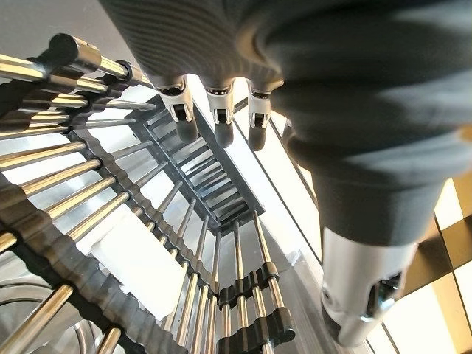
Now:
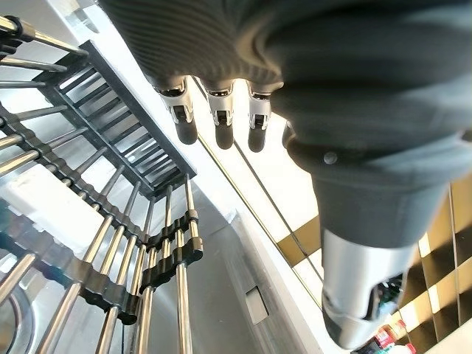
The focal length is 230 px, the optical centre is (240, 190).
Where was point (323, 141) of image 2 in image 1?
on the gripper
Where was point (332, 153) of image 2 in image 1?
on the gripper
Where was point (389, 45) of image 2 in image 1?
on the gripper
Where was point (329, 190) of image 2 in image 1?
on the gripper
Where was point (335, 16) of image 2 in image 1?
on the gripper
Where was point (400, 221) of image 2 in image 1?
on the gripper
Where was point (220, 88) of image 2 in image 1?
on the gripper
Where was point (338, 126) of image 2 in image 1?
on the gripper
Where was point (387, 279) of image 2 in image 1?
on the gripper
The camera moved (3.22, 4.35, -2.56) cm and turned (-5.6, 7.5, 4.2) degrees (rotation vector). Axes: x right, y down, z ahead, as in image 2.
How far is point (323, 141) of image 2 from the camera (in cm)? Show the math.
Match in image 1: it moves with the camera, so can't triangulate
Depth ≈ 5.9 cm
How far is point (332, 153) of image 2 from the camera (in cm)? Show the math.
Match in image 1: it moves with the camera, so can't triangulate
Depth ≈ 5.8 cm
